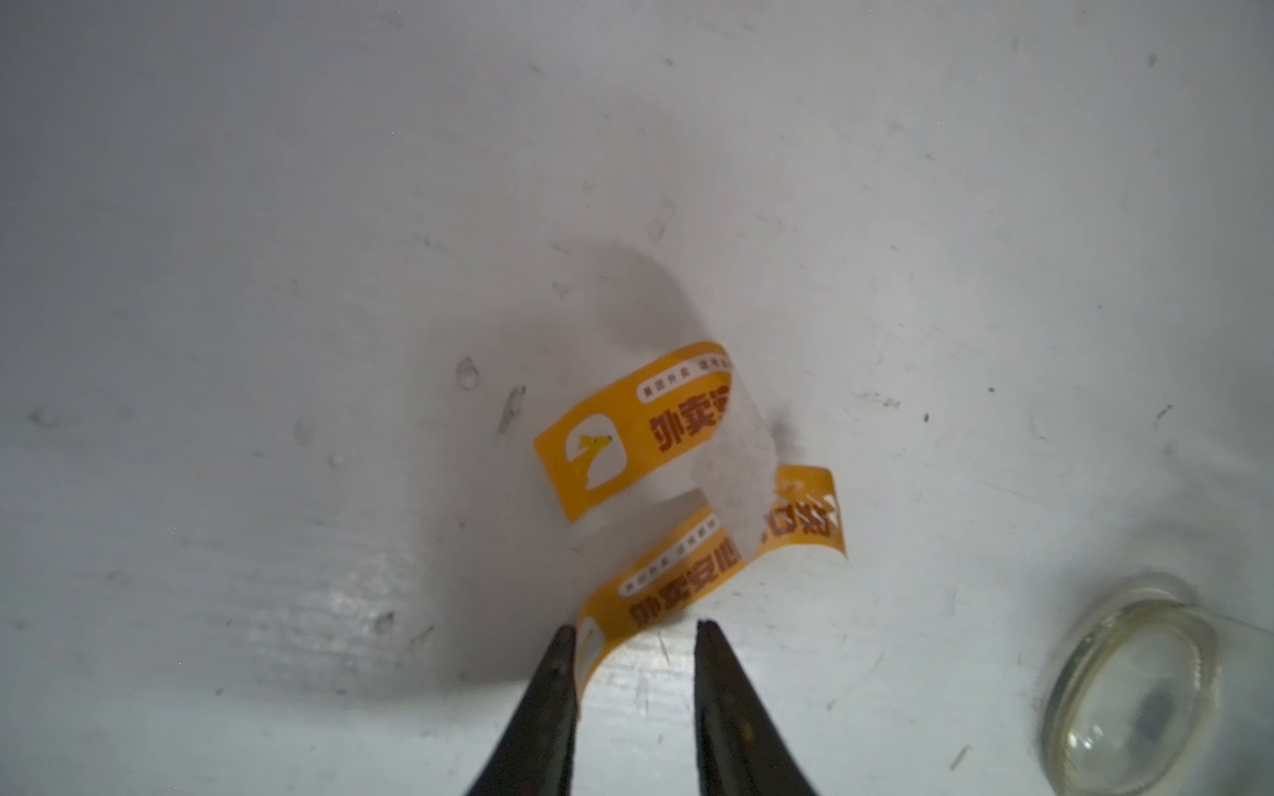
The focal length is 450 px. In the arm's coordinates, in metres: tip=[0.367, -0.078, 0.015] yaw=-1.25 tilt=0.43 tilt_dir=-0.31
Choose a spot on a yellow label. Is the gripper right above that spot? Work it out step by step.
Yellow label: pixel (652, 416)
Spot straight below the gripper: (631, 636)
Error right in the picture ≈ 0.005 m
Error up in the picture ≈ 0.046 m
Picture right, in the arm's axes = (cos(yaw), sin(yaw)) = (cos(-1.25), sin(-1.25)) = (0.315, -0.949)
Picture up, in the arm's axes = (-sin(yaw), cos(yaw)) = (0.949, 0.315)
Move = error right × picture right + error up × picture up = 0.005 × (0.315, -0.949) + 0.046 × (0.949, 0.315) = (0.045, 0.010) m
New position = tip + move = (0.367, -0.078) + (0.045, 0.010) = (0.412, -0.068) m
Length of the move = √(0.045² + 0.010²) = 0.046 m
Lined up (within 0.02 m)? 0.046 ≥ 0.02, so no
